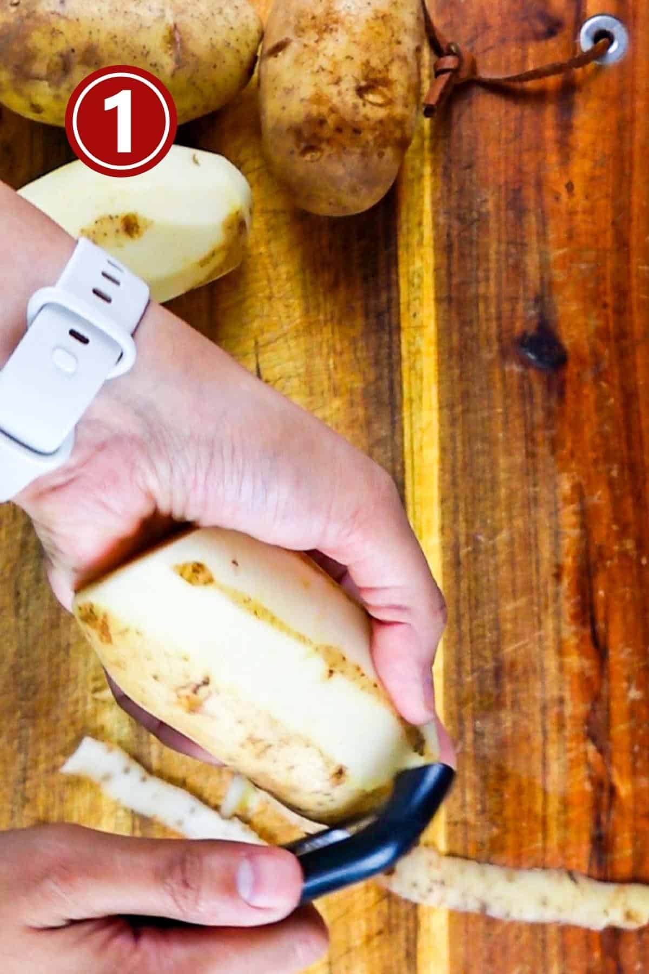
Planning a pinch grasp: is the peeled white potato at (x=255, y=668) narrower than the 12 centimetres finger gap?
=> yes
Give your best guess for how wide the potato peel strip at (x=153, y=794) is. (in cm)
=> 1.5
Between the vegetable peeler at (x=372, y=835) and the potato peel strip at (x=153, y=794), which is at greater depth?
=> potato peel strip
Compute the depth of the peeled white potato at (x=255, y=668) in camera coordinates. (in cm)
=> 41.7
